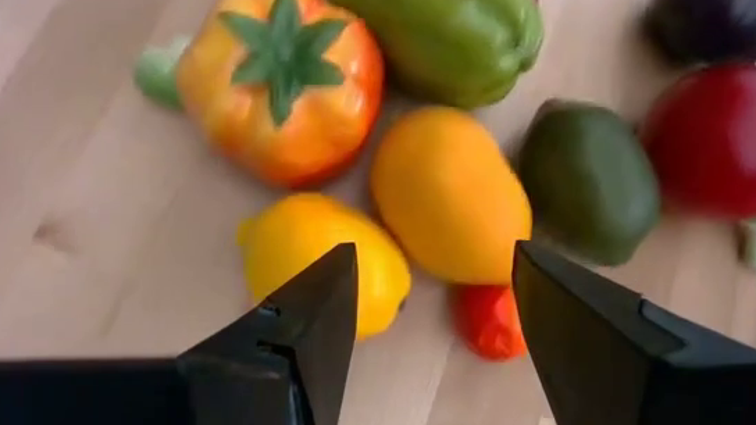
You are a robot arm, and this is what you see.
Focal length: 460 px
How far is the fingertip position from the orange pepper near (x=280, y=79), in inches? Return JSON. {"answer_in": 3.5}
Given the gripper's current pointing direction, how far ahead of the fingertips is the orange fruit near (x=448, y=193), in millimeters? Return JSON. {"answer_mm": 58}
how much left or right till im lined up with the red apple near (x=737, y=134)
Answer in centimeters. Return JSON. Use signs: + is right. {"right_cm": 13.3}
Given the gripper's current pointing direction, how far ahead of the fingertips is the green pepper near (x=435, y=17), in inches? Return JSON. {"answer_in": 3.3}
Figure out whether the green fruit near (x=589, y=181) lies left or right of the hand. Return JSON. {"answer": "right"}
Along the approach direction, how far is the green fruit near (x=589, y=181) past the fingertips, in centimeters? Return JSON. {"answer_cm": 7.6}
